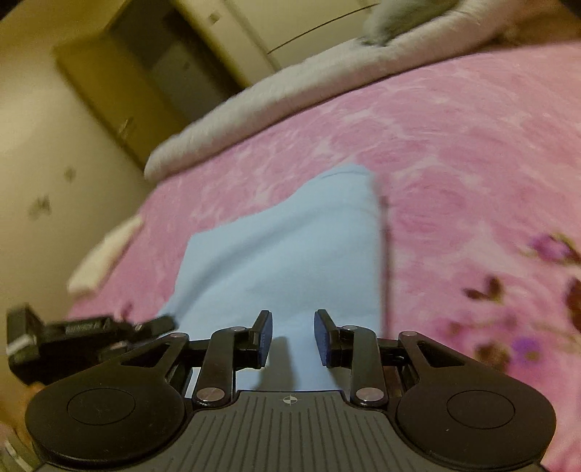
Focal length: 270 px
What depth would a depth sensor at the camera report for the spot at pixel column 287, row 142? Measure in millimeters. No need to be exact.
Approximately 623 millimeters.
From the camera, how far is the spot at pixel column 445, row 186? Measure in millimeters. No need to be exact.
I'd estimate 266 millimeters.
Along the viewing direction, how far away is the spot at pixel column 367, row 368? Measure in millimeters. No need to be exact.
Its depth is about 71 millimeters.
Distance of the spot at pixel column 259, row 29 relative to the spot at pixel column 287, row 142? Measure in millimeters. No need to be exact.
Roughly 1618 millimeters in a straight line.
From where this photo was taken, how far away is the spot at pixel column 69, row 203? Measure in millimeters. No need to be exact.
I'd estimate 1370 millimeters.
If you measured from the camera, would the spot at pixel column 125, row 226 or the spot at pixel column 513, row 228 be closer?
It's the spot at pixel column 513, row 228.
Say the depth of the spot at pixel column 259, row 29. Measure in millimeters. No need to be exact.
Its depth is about 1455 millimeters.
